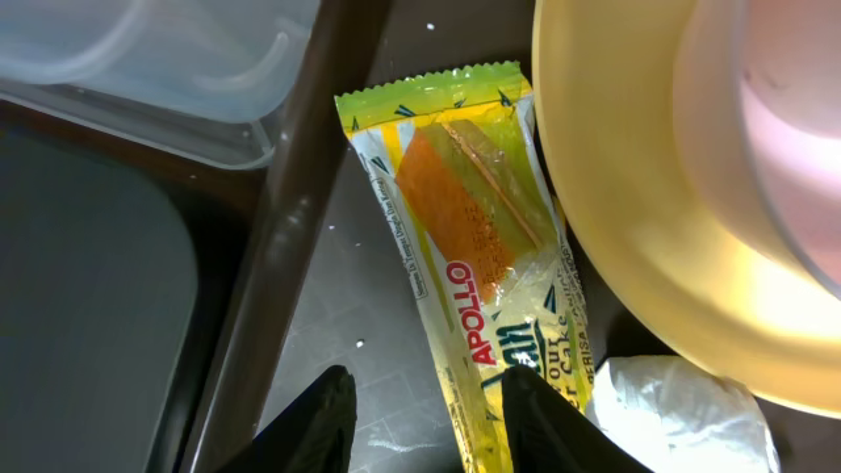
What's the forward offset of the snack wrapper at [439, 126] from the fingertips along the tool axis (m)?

0.051m

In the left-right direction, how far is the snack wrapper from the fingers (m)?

0.005m right

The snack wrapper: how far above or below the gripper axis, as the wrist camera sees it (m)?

0.047m up

